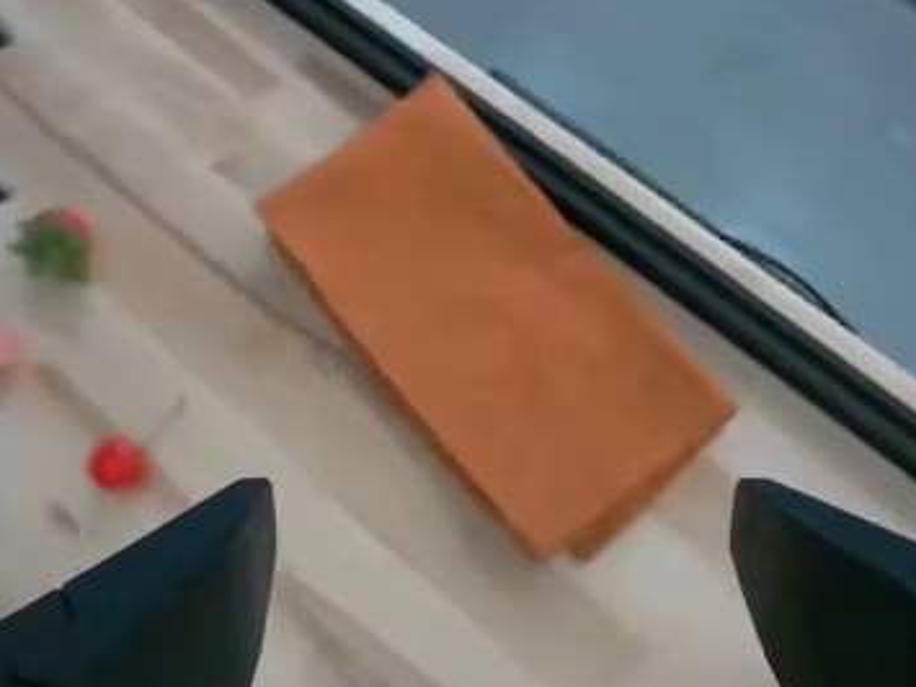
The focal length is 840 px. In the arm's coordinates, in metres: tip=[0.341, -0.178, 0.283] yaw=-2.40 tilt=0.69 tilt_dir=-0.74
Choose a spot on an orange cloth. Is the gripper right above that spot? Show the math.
Orange cloth: at (491, 321)
Where the gripper would land: (518, 619)
Error right in the image ≈ -0.010 m
Error up in the image ≈ 0.140 m
Image right, in the arm's axes = (cos(yaw), sin(yaw)) = (cos(-2.40), sin(-2.40)) = (-0.737, -0.675)
Image up, in the arm's axes = (-sin(yaw), cos(yaw)) = (0.675, -0.737)
Move = error right × image right + error up × image up = -0.010 × (-0.737, -0.675) + 0.140 × (0.675, -0.737) = (0.102, -0.096) m
Target = tip + move = (0.341, -0.178) + (0.102, -0.096) = (0.443, -0.274) m
Length of the move = √(0.102² + (-0.096)²) = 0.140 m
Lined up (within 0.02 m)? 0.140 ≥ 0.02, so no
